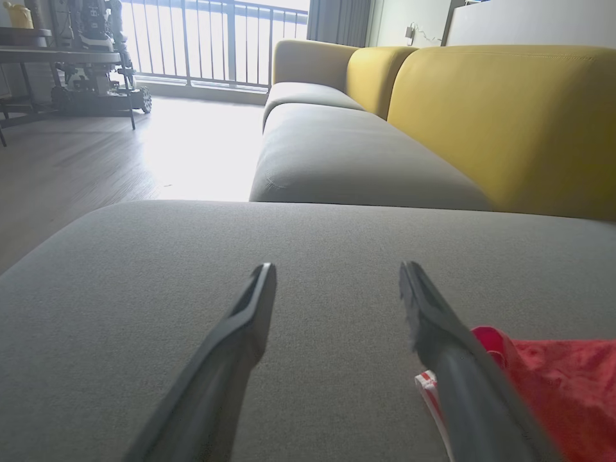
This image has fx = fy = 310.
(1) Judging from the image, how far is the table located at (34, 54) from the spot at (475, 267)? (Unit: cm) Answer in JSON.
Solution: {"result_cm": 233.9}
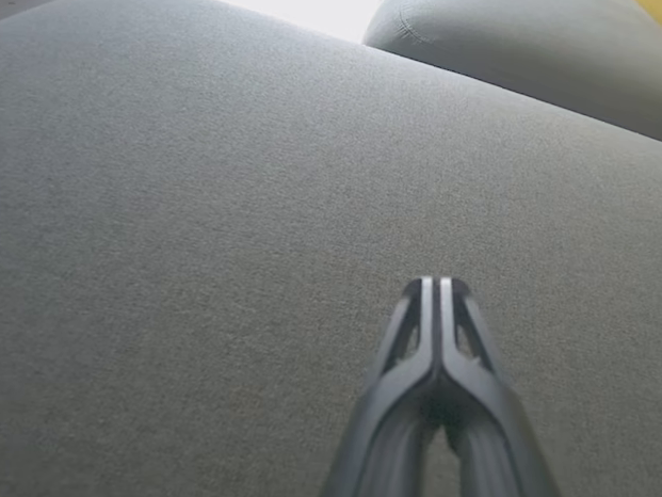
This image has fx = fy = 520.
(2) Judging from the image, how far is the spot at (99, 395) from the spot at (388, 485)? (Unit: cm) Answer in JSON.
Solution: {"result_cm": 14.0}
